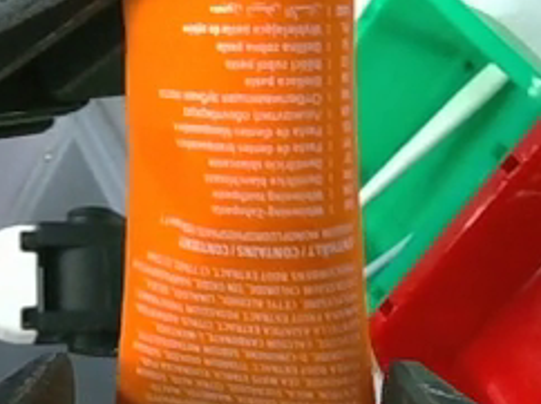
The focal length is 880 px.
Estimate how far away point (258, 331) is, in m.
0.126
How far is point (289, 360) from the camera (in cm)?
12.7
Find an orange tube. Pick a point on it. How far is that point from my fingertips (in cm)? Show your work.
Where the fingertips would meet: at (223, 375), depth ≈ 14.9 cm
Orange tube: at (242, 380), depth ≈ 13.0 cm
Forward = object depth − fingertip depth = 13.0 − 14.9 = -1.9 cm
Right of the fingertips ≈ 0.3 cm
Down from the fingertips ≈ -0.2 cm
Total distance = √(forward² + right² + down²) = √((-1.9)² + 0.3² + (-0.2)²) = 1.9 cm
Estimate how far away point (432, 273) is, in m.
0.401
